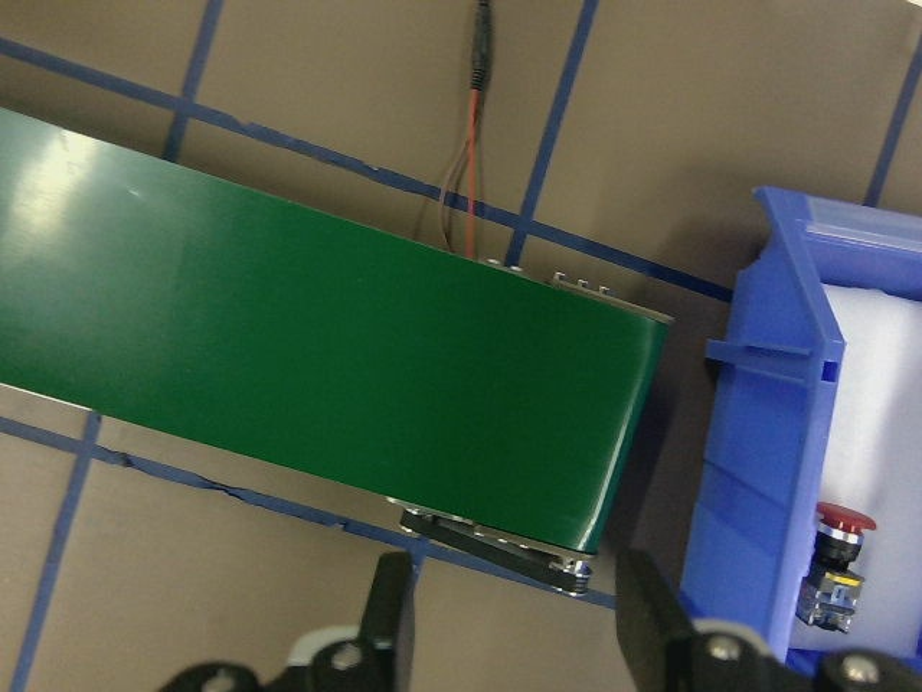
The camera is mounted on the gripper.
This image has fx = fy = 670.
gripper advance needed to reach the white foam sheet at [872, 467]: 30.2 centimetres.
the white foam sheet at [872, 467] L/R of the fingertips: Right.
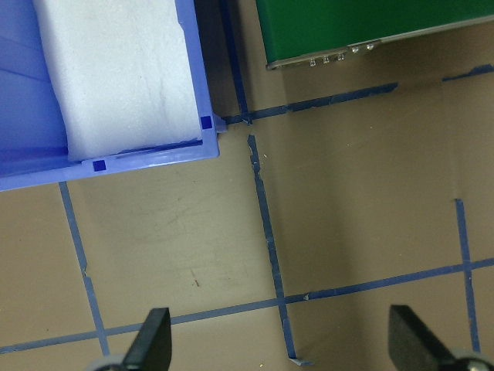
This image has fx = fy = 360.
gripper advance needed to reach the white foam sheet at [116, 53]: 25.1 centimetres.
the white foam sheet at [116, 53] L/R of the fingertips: Left.
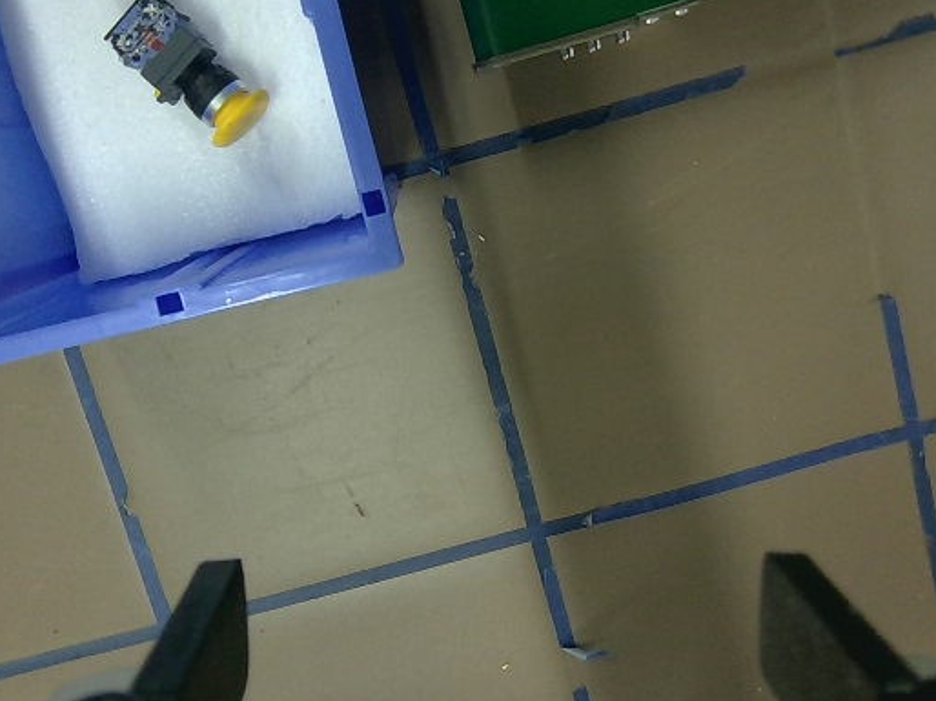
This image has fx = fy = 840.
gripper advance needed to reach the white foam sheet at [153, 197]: 30.8 centimetres.
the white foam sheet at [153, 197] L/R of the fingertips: Left.
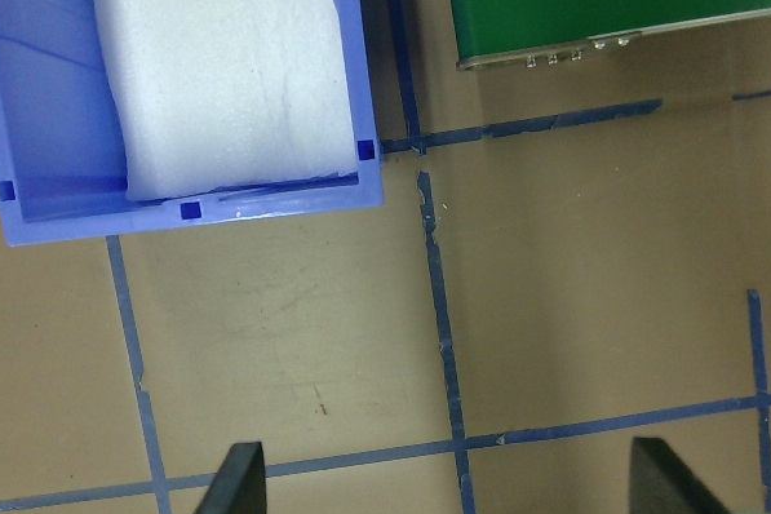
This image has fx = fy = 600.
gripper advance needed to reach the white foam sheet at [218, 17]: 26.6 centimetres.
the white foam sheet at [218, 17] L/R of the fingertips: Left.
